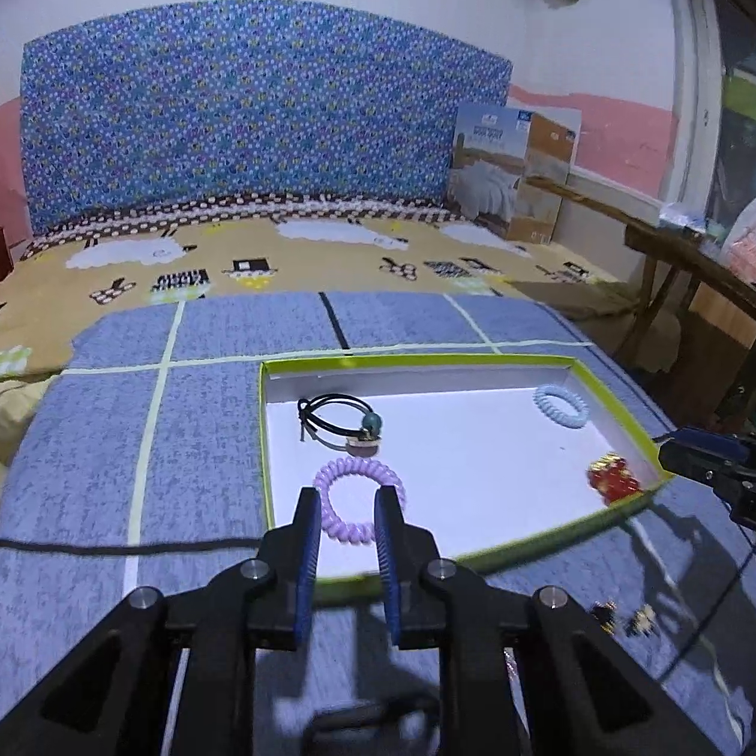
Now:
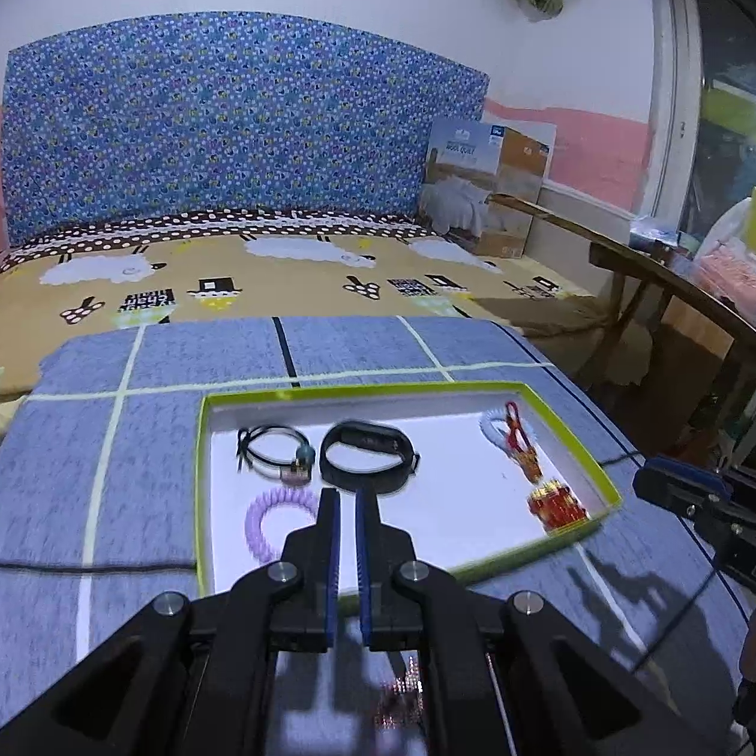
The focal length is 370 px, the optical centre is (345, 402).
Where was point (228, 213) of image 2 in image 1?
[256, 198]
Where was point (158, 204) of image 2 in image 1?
[185, 190]
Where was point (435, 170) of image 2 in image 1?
[463, 155]
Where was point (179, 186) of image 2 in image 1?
[205, 171]
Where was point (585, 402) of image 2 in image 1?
[628, 382]
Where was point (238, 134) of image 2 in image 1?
[264, 119]
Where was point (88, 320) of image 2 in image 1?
[120, 300]
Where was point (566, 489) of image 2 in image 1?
[622, 463]
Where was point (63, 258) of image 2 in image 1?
[89, 243]
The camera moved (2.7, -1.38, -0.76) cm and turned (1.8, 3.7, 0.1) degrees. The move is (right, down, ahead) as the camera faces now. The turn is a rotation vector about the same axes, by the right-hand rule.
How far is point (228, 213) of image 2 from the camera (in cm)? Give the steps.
Match in image 1: (256, 198)
Lens distortion: too large to triangulate
Estimated depth ~ 115.5 cm
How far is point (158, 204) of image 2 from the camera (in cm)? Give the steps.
Match in image 1: (185, 190)
Lens distortion: too large to triangulate
Estimated depth ~ 105.0 cm
